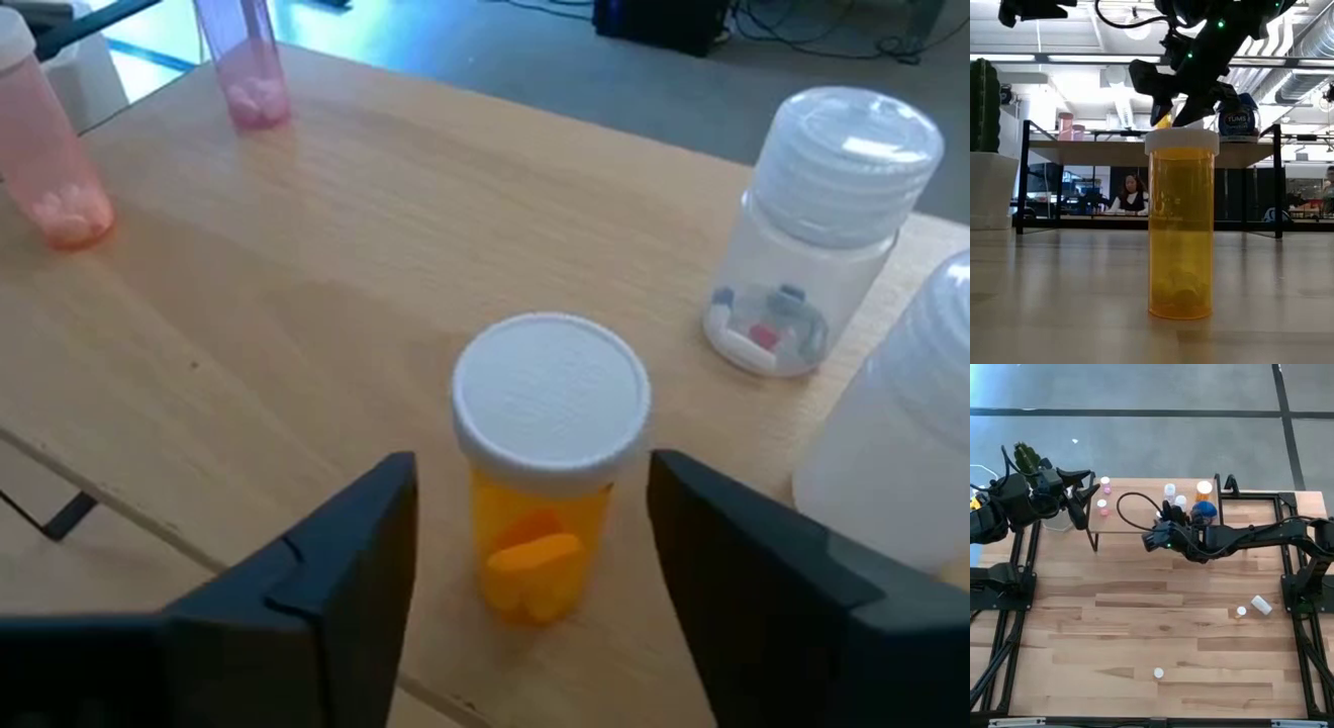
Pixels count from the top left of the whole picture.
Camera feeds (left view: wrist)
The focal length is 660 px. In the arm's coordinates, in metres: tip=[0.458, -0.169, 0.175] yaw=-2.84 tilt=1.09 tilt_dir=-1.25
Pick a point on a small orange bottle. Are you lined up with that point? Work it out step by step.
Small orange bottle: at (544, 486)
Spot straight below the gripper: (544, 474)
Offset right in the image ~ -0.002 m
Offset up in the image ~ -0.015 m
Image right, in the arm's axes = (cos(yaw), sin(yaw)) = (cos(-2.84), sin(-2.84)) = (-0.955, -0.297)
Image up, in the arm's axes = (-sin(yaw), cos(yaw)) = (0.297, -0.955)
Move = offset right * image right + offset up * image up = -0.002 * (-0.955, -0.297) + (-0.015) * (0.297, -0.955) = (-0.003, 0.015) m
New position = tip + move = (0.458, -0.169) + (-0.003, 0.015) = (0.455, -0.154) m
Length of the move = sqrt((-0.003)**2 + 0.015**2) = 0.015 m
Lined up (within 0.02 m)? 0.015 < 0.02, so yes
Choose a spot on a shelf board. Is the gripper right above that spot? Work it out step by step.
Shelf board: at (227, 304)
Spot straight below the gripper: (544, 474)
Offset right in the image ~ -0.082 m
Offset up in the image ~ 0.075 m
Image right, in the arm's axes = (cos(yaw), sin(yaw)) = (cos(-2.84), sin(-2.84)) = (-0.955, -0.297)
Image up, in the arm's axes = (-sin(yaw), cos(yaw)) = (0.297, -0.955)
Move = offset right * image right + offset up * image up = -0.082 * (-0.955, -0.297) + 0.075 * (0.297, -0.955) = (0.101, -0.047) m
New position = tip + move = (0.458, -0.169) + (0.101, -0.047) = (0.559, -0.216) m
Length of the move = sqrt(0.101**2 + (-0.047)**2) = 0.111 m
Lined up (within 0.02 m)? 0.111 >= 0.02, so no
